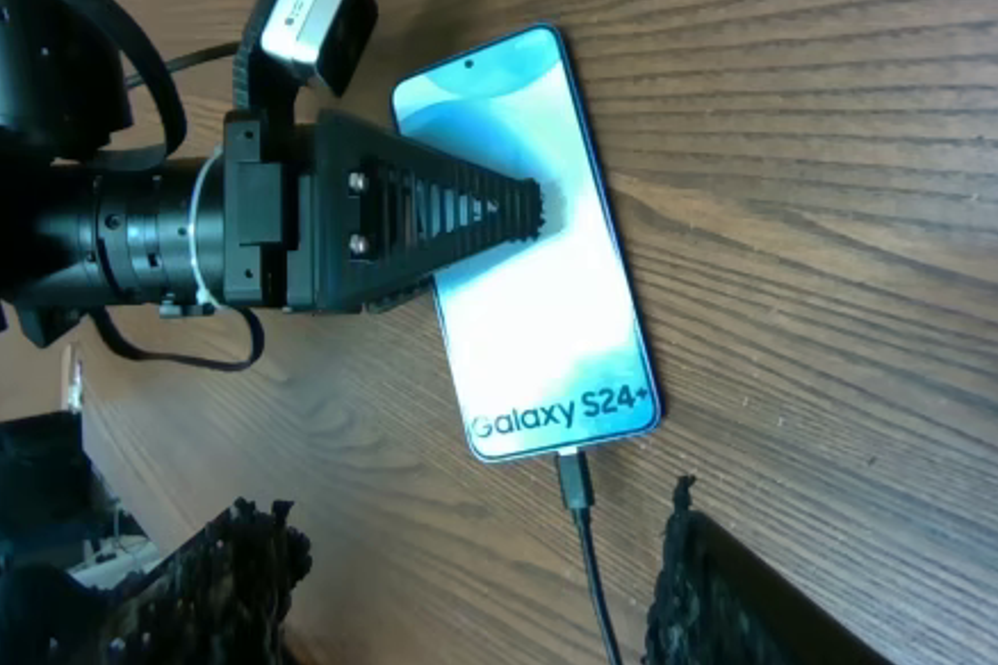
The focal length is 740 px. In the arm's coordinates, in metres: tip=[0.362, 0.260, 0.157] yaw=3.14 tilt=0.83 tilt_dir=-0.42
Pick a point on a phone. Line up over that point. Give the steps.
Phone: pixel (536, 301)
Spot straight below the gripper: (893, 348)
Error right in the image ≈ -0.125 m
Error up in the image ≈ 0.001 m
Image right, in the arm's axes = (cos(yaw), sin(yaw)) = (cos(3.14), sin(3.14)) = (-1.000, 0.002)
Image up, in the arm's axes = (-sin(yaw), cos(yaw)) = (-0.002, -1.000)
Move = error right · image right + error up · image up = -0.125 · (-1.000, 0.002) + 0.001 · (-0.002, -1.000) = (0.125, -0.001) m
Target = tip + move = (0.362, 0.260) + (0.125, -0.001) = (0.487, 0.259) m
Distance to move = √(0.125² + (-0.001)²) = 0.125 m
Lined up before the move (within 0.02 m)? 0.125 ≥ 0.02, so no
